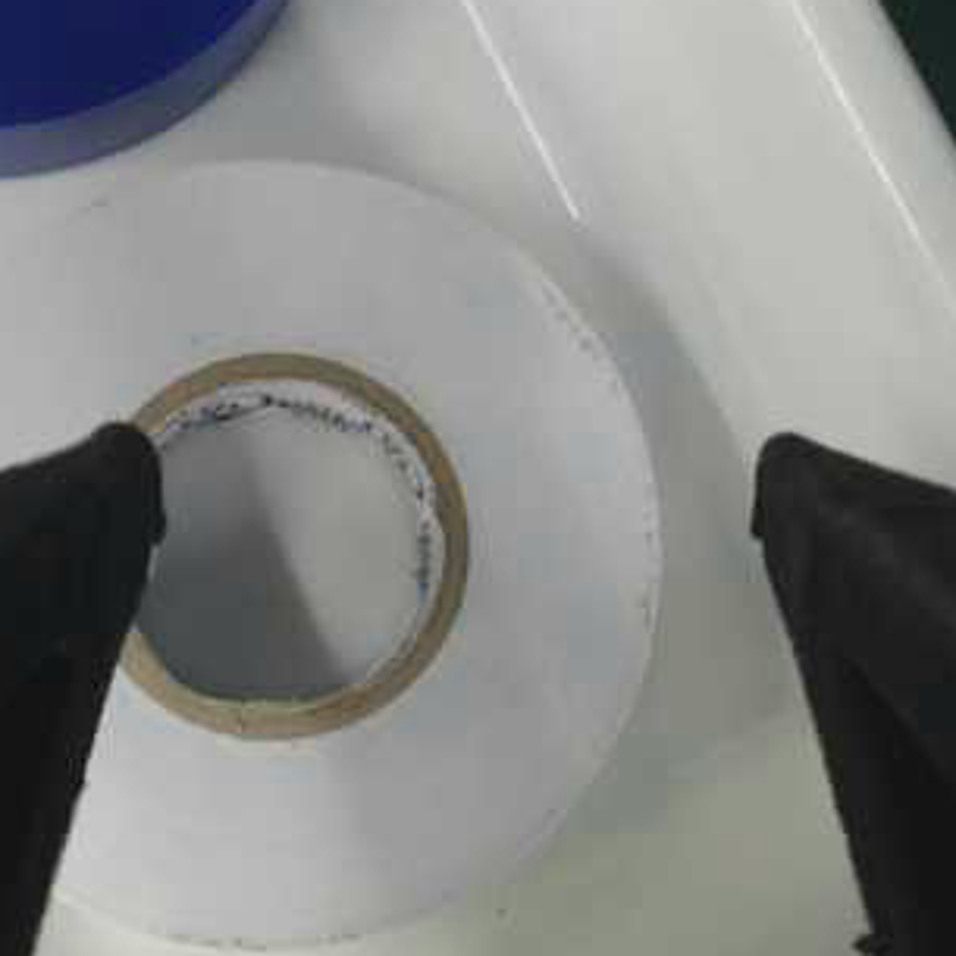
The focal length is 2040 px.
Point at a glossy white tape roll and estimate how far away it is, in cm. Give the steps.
Pixel: (380, 678)
Edges: (125, 195), (465, 887)
Apparent size = √((465 − 125)² + (887 − 195)²) = 771 px
Actual size ≈ 7.5 cm
Depth = focal length × actual size ÷ apparent size = 2040 × 7.5 ÷ 771 = 19.8 cm
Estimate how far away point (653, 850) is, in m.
0.217
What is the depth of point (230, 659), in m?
0.207
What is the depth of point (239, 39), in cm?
21.2
